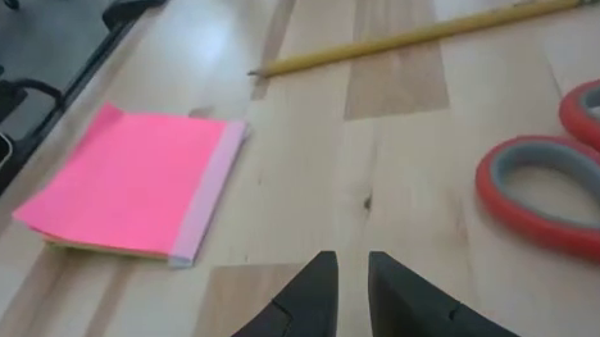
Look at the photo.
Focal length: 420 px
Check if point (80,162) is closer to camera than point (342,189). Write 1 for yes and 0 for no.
0
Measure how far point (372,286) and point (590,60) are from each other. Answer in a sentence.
Between point (372,286) and point (590,60), the distance is 5.9 inches.
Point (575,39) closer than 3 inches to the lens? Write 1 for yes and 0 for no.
0
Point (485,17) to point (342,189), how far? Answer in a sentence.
The actual distance between point (485,17) and point (342,189) is close to 4.9 inches.
